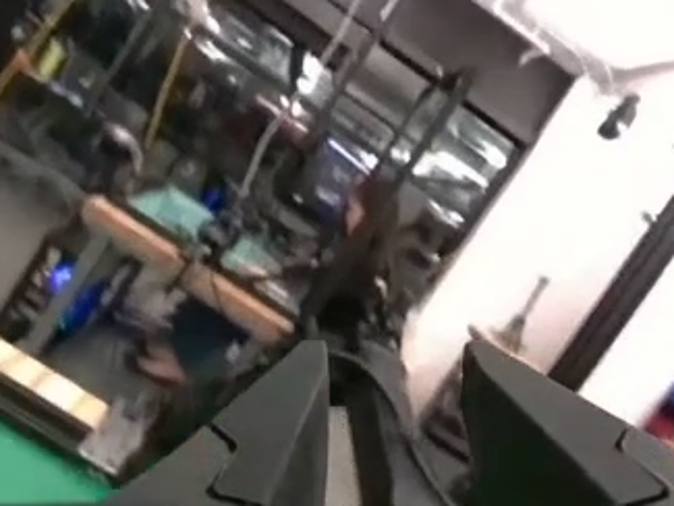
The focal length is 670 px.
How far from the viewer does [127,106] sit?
14.478ft

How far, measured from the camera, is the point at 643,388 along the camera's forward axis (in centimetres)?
430.6

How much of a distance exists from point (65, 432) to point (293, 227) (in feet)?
9.277

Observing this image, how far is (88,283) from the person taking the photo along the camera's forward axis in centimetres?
211.3

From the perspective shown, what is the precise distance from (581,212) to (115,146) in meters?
3.500

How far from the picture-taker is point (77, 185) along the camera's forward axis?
15.239ft

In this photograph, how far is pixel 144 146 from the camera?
4395mm

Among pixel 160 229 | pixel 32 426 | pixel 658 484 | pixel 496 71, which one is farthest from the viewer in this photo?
pixel 496 71

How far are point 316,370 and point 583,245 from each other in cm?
550.9

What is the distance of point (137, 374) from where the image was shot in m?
2.557

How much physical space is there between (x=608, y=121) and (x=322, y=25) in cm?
228.4

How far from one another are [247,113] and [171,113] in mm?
543

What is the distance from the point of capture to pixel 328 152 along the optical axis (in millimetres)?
3613

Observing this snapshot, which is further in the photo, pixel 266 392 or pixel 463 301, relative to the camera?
pixel 463 301

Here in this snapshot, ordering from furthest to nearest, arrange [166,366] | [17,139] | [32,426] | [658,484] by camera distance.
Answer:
[17,139] → [166,366] → [32,426] → [658,484]

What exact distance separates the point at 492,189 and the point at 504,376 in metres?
5.579

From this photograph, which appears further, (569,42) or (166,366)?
(569,42)

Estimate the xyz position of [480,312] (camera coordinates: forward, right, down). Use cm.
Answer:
(538.1, 114.1, 47.2)

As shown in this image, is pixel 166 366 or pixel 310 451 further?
pixel 166 366

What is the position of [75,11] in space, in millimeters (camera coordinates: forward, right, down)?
(4563, -1787, -1651)

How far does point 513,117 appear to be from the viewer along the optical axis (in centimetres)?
538.3

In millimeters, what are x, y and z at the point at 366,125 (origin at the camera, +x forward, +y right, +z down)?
(4974, 211, -942)

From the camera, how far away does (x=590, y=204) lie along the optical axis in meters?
5.261
